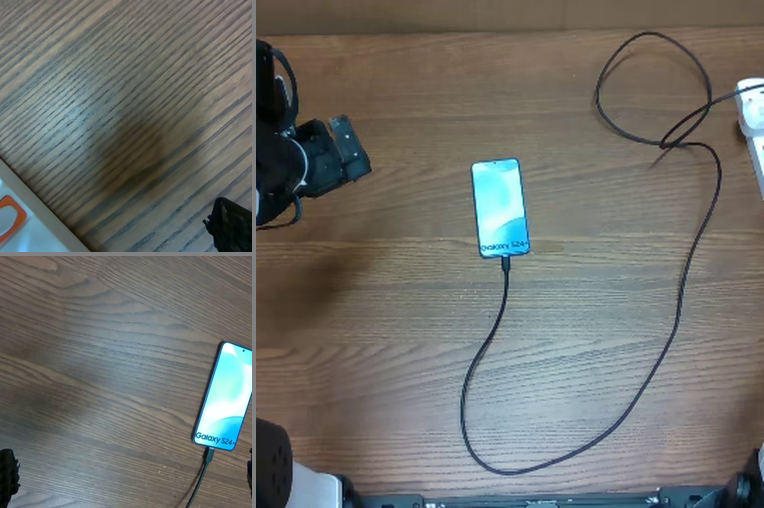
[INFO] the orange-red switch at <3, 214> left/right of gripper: left
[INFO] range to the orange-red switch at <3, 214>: 0.11 m
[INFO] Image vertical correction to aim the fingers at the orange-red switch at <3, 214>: down
